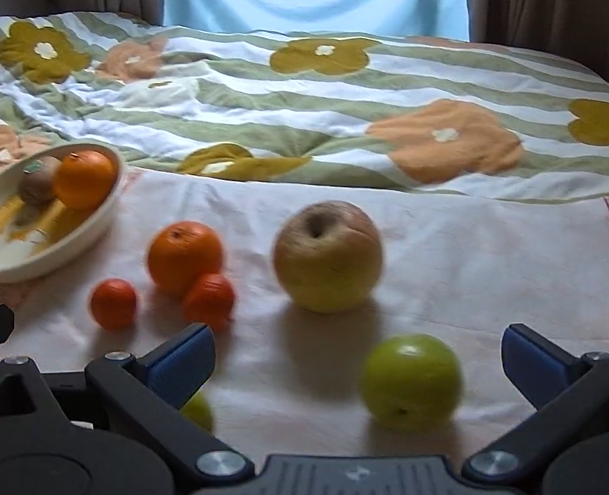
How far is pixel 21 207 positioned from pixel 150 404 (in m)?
0.451

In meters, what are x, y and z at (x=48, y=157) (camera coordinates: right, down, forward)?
(-0.276, -0.090, 0.438)

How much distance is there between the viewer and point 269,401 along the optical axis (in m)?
0.266

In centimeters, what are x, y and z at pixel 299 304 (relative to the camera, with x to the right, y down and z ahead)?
(-0.3, 3.7, 30.5)

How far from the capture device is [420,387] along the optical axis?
0.718ft

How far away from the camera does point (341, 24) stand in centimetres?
149.7

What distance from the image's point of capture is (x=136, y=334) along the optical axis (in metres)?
0.308

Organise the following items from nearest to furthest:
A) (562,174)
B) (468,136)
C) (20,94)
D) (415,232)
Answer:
1. (415,232)
2. (562,174)
3. (468,136)
4. (20,94)

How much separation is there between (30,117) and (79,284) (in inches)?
37.68

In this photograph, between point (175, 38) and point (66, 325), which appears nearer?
point (66, 325)

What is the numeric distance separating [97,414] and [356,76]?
1033mm

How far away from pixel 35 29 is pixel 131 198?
3.966 feet

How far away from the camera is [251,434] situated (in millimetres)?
250

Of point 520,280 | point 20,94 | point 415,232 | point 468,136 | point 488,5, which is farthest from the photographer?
point 488,5

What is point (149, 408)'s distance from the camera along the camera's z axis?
76mm

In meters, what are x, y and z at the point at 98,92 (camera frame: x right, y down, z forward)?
(-0.575, -0.412, 1.142)

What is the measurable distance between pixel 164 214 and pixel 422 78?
0.785 metres

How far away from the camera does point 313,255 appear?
0.912ft

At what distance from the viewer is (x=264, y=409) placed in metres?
0.261

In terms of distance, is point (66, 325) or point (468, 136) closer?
point (66, 325)

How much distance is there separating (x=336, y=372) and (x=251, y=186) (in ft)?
0.711

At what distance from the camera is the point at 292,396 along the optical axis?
0.267 metres

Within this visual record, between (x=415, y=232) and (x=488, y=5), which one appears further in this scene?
(x=488, y=5)
